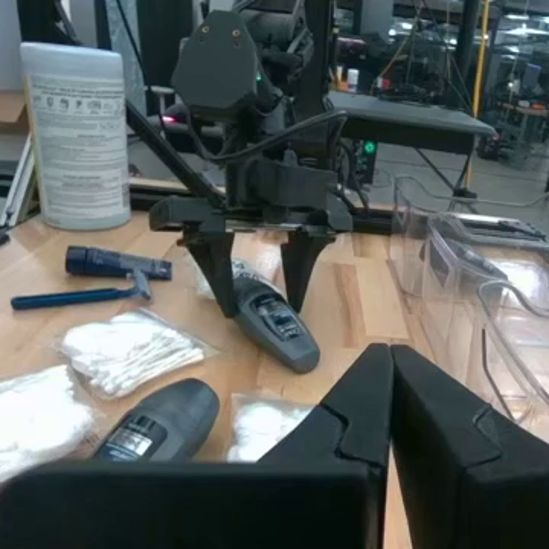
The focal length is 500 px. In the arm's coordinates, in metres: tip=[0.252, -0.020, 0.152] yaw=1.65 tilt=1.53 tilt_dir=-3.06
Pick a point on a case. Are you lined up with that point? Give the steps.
Case: pixel (281, 331)
Where the gripper would land, going straight down: below the image
Gap right in the image ~ -0.050 m
Gap up in the image ~ 0.263 m
Image right, in the arm's axes = (cos(yaw), sin(yaw)) = (cos(1.65), sin(1.65)) = (-0.079, 0.997)
Image up, in the arm's axes = (-sin(yaw), cos(yaw)) = (-0.997, -0.079)
Move = gap right * image right + gap up * image up = -0.050 * (-0.079, 0.997) + 0.263 * (-0.997, -0.079) = (-0.258, -0.071) m
New position = tip + move = (0.252, -0.020) + (-0.258, -0.071) = (-0.006, -0.091) m
Distance to move = sqrt((-0.258)**2 + (-0.071)**2) = 0.268 m
Lined up (within 0.02 m)? 0.268 >= 0.02, so no
